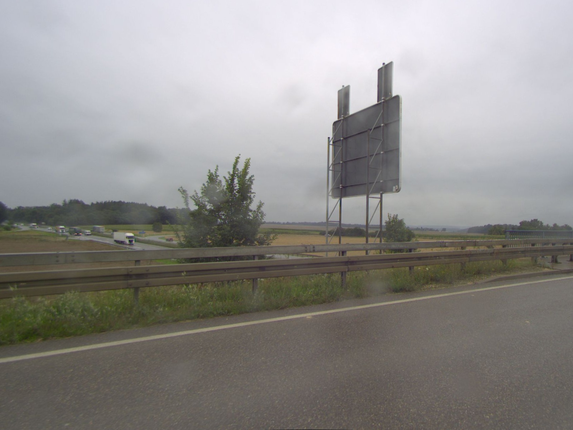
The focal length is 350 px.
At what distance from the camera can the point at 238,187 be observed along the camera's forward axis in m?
15.0

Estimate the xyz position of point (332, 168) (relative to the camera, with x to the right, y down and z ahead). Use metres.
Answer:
(1.48, -1.42, 11.28)

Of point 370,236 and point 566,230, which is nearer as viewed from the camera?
point 370,236

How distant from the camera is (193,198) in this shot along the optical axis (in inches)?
628

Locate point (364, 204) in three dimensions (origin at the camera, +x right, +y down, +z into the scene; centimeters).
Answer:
(203, -28, 903)

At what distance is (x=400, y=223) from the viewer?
55.4ft

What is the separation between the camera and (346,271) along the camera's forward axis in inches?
296

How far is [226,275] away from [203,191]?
9.48m

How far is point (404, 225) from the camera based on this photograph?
16.8 meters

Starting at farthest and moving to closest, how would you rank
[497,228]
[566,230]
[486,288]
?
[566,230] → [497,228] → [486,288]

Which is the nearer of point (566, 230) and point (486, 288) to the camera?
point (486, 288)

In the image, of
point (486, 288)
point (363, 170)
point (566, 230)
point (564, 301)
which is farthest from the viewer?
point (566, 230)

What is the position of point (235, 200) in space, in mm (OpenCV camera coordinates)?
(-2097, -605, 14924)

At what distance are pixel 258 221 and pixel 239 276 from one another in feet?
27.9

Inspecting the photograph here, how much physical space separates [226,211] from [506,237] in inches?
405

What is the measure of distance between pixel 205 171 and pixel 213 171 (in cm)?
51

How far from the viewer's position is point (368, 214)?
8.98m

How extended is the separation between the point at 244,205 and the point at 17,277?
965 cm

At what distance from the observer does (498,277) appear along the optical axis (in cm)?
853

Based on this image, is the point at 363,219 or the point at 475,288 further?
the point at 363,219

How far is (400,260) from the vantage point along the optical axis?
7.83 m

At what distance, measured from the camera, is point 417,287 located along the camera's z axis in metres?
7.41

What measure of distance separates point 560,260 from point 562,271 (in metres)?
1.97
